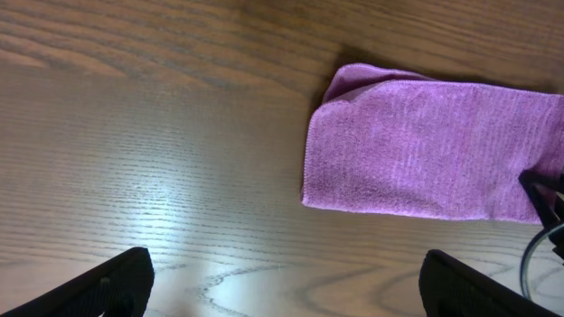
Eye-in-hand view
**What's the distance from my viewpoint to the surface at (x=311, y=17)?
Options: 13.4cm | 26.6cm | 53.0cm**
26.6cm

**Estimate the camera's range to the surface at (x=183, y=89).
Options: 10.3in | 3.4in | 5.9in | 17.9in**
10.3in

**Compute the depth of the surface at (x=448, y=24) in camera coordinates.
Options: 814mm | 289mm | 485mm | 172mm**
289mm

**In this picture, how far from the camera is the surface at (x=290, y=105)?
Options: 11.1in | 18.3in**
11.1in

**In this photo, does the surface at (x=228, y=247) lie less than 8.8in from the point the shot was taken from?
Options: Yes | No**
No

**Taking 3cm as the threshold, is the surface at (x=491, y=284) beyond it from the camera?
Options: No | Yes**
Yes

